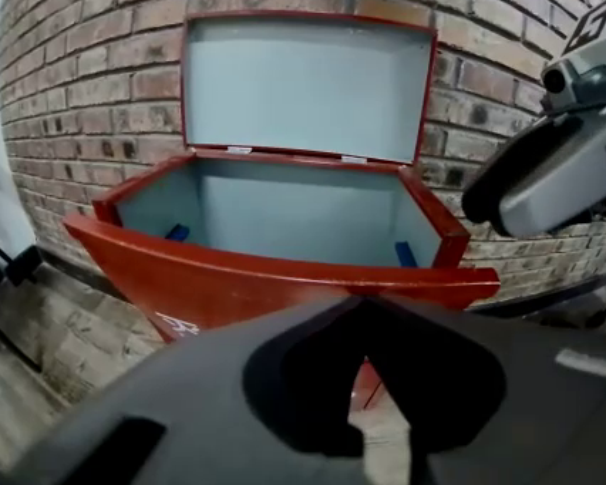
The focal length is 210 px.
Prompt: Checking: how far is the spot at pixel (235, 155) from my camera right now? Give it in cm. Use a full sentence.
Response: From the viewpoint of this photo, the spot at pixel (235, 155) is 28.6 cm away.

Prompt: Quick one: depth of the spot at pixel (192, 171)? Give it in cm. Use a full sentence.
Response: The distance from the camera to the spot at pixel (192, 171) is 32.1 cm.

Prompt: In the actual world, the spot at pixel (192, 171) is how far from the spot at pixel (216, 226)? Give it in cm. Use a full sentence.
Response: A string stretched from the spot at pixel (192, 171) to the spot at pixel (216, 226) would measure 10.9 cm.

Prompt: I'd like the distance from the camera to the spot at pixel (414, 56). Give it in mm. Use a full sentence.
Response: The spot at pixel (414, 56) lies at roughly 199 mm from the camera.

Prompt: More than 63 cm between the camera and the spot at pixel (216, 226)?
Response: Nope

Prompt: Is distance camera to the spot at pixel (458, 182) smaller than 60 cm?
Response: Yep

